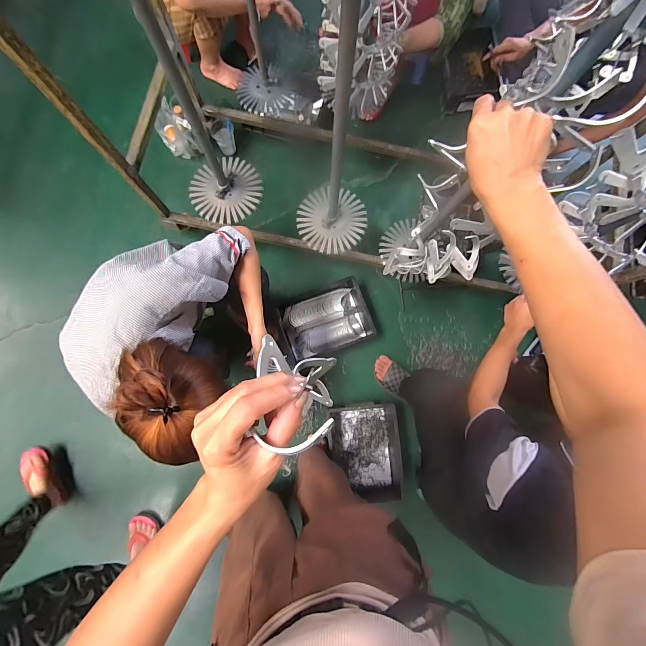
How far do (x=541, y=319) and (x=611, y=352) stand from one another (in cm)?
5.4

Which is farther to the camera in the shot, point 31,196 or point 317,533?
point 31,196

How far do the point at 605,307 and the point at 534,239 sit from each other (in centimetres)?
7.9

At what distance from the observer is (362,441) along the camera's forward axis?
125.4 cm

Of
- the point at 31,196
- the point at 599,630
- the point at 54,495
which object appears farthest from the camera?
the point at 31,196

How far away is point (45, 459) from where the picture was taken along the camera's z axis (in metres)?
1.128

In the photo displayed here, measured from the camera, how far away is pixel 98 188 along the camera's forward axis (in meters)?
1.359

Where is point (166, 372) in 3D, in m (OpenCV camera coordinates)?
(-0.282, 0.089, 0.582)

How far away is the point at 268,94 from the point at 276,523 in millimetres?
1286

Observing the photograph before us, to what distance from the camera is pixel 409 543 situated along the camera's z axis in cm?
47.6

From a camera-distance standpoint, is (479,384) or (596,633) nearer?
(596,633)

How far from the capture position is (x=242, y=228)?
0.834 meters

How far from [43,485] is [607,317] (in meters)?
1.523

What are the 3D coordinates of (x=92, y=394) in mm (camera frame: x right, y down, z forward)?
(-485, 150, 679)

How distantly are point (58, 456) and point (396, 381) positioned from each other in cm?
126.8

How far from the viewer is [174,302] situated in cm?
65.1

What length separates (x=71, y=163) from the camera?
1.387 metres

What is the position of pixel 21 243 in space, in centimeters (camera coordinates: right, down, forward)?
(-121.4, -31.8, 130.1)

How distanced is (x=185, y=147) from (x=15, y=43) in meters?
0.857

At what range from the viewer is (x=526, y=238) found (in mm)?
293

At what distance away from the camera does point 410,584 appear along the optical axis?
40.6cm

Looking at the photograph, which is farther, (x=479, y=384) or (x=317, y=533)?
(x=479, y=384)

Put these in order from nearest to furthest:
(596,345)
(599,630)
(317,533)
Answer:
(599,630) < (596,345) < (317,533)
